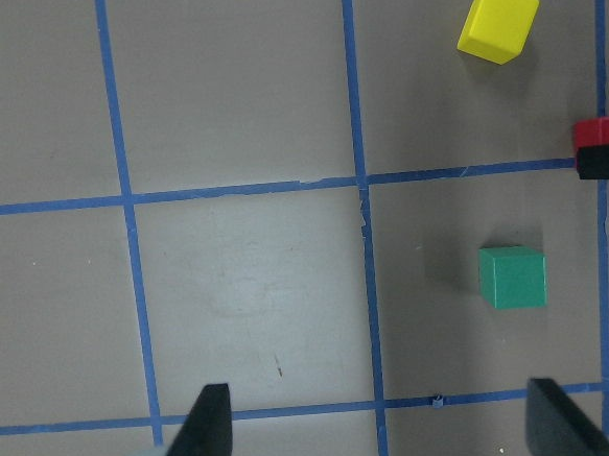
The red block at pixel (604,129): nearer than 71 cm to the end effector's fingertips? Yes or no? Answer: yes
